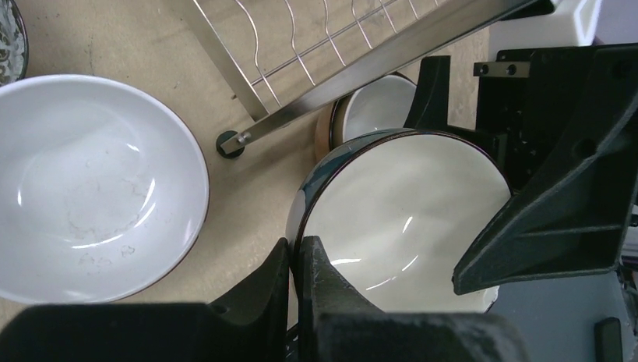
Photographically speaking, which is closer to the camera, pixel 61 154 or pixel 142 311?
pixel 142 311

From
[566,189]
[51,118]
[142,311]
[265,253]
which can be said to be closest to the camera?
[142,311]

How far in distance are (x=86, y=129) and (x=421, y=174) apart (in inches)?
7.30

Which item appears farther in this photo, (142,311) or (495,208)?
(495,208)

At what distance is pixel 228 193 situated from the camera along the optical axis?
11.38 inches

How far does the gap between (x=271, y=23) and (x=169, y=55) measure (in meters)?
0.101

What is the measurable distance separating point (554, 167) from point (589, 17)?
0.086 m

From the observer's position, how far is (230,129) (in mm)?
292

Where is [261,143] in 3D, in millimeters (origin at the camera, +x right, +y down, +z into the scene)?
(-53, -34, 306)

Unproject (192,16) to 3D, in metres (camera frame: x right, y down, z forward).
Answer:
(-0.083, -0.108, 0.220)

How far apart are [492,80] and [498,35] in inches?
1.08

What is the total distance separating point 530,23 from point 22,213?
0.295 metres

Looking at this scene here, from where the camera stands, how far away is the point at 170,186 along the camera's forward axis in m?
0.205

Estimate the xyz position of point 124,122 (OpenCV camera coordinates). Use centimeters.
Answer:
(-11.3, -3.4, 19.4)

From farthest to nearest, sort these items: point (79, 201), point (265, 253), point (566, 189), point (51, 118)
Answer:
point (265, 253)
point (79, 201)
point (51, 118)
point (566, 189)

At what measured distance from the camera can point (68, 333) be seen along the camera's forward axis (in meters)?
0.032

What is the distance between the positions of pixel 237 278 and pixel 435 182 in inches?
7.83

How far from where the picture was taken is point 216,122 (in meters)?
0.286

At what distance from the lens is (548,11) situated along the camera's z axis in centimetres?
17.7

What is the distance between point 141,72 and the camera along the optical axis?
0.258m

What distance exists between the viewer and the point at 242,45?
301 mm

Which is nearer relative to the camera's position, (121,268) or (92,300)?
(92,300)

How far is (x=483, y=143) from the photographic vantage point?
0.723 feet
